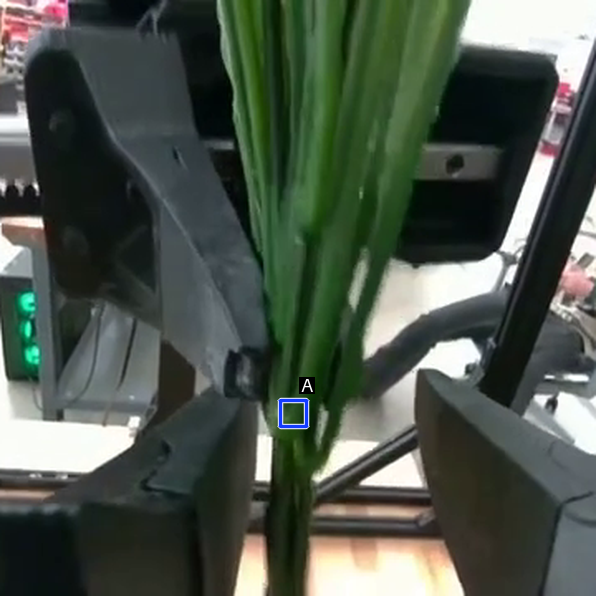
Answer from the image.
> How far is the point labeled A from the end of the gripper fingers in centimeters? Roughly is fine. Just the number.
3
